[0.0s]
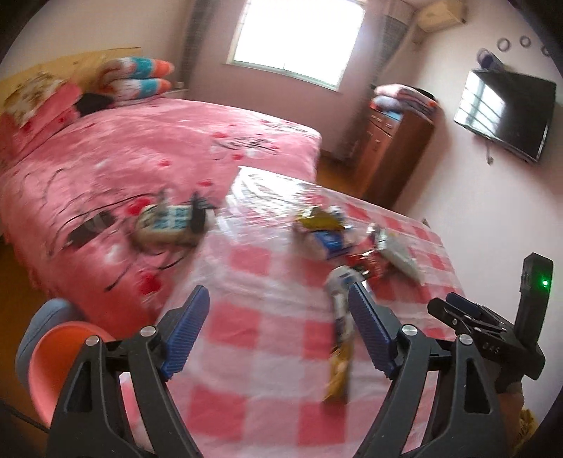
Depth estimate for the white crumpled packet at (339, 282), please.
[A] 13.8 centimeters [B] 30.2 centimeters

[B]

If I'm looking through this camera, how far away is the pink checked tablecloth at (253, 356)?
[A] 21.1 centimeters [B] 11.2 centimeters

[A]

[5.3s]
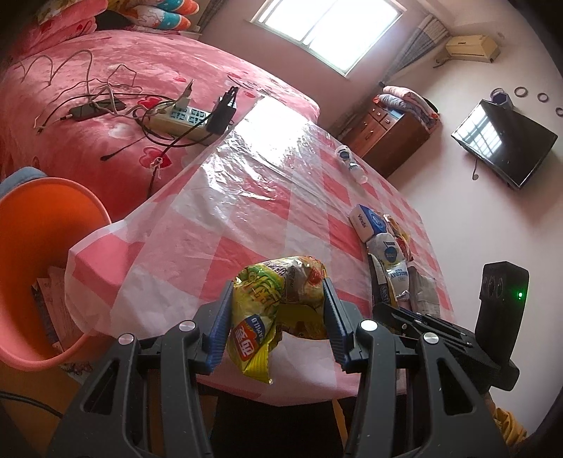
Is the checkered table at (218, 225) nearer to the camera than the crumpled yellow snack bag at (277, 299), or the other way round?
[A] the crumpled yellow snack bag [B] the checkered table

[A]

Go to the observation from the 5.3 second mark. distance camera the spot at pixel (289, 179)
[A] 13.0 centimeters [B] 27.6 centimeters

[B]

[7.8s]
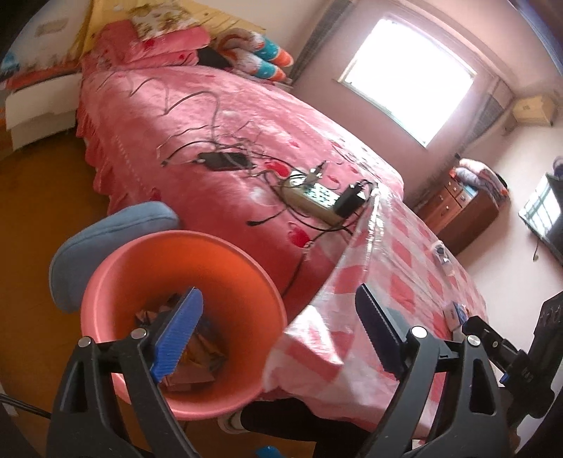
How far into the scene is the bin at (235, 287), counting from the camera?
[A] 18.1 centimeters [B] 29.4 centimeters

[B]

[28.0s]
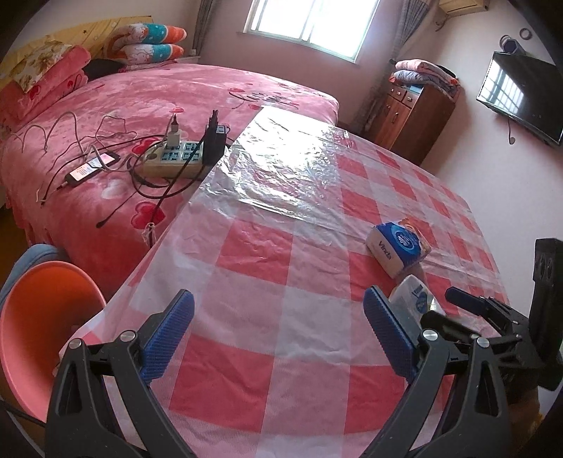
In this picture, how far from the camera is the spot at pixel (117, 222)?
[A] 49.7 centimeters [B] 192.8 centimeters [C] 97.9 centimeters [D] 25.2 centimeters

[D]

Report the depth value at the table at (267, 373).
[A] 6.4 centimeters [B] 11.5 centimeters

[B]

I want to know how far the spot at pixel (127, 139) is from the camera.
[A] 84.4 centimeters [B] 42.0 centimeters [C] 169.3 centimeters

[B]

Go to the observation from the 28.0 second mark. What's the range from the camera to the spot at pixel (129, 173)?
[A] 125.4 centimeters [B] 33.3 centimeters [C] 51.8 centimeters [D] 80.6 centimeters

[B]

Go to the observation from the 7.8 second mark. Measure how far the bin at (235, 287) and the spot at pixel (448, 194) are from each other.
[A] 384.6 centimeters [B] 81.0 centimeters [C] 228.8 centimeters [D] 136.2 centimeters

[C]

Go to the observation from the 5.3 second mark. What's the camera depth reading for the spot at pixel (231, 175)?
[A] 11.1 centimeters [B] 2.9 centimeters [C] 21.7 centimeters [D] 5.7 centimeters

[C]

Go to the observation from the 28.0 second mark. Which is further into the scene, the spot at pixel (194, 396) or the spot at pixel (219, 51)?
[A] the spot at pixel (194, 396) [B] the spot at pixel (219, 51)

[B]

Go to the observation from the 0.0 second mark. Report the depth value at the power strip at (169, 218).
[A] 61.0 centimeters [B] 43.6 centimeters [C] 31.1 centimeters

[B]

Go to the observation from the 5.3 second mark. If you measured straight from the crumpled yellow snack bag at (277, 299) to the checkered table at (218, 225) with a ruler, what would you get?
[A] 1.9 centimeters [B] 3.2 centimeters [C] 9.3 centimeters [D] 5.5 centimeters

[C]

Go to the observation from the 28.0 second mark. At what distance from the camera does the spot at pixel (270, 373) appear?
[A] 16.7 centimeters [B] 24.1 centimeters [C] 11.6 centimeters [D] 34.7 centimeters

[C]

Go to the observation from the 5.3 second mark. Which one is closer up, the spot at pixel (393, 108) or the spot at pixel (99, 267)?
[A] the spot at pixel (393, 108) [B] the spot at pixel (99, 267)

[B]

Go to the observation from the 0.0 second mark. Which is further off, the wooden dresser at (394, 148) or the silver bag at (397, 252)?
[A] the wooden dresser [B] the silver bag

[A]

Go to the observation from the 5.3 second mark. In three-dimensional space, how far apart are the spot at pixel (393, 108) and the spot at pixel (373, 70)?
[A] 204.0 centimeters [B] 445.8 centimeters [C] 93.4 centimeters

[C]

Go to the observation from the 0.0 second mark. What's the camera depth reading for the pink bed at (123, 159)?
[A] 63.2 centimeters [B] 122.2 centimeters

[A]

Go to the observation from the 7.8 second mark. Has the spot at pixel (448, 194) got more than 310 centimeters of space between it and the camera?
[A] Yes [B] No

[B]

